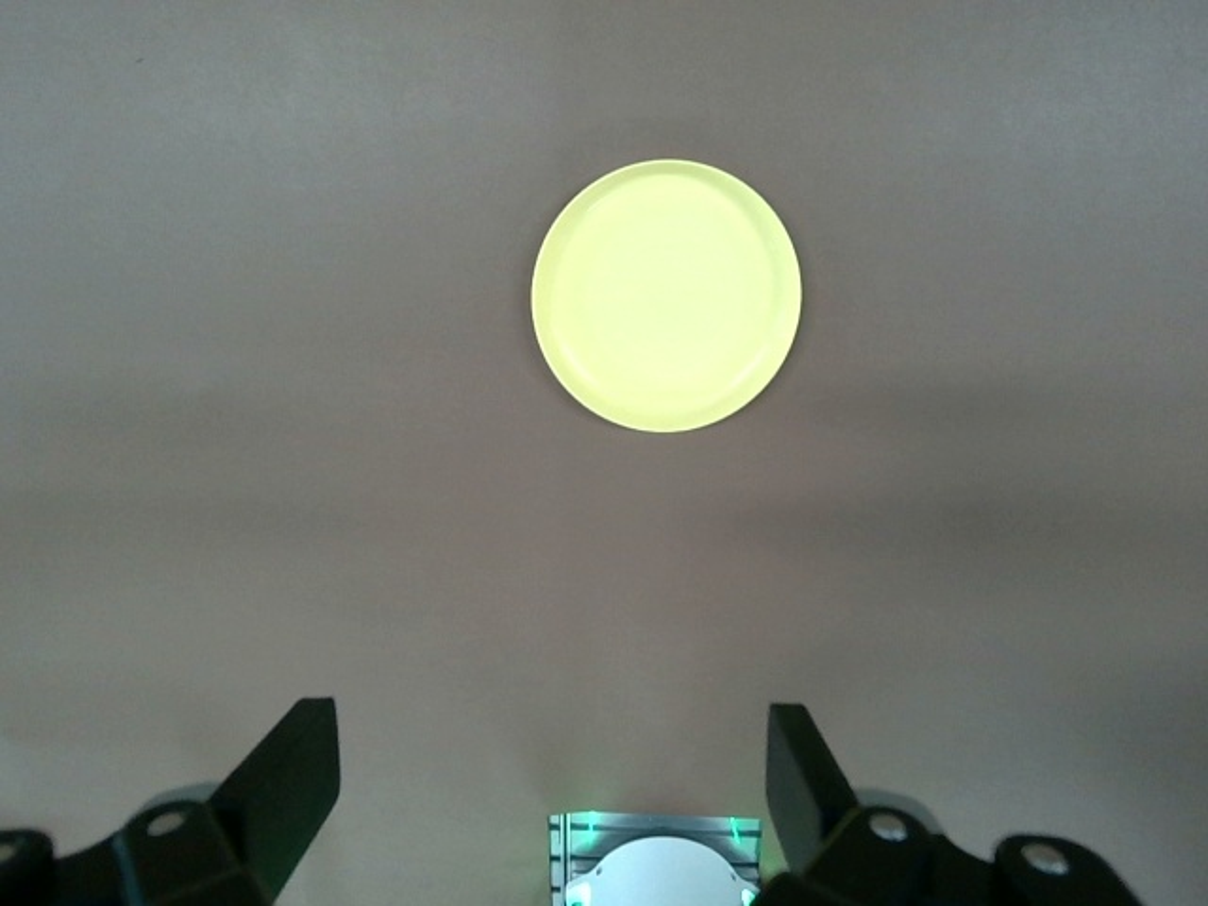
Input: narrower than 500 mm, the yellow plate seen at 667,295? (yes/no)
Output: Yes.
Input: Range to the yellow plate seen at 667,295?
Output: Around 510 mm.
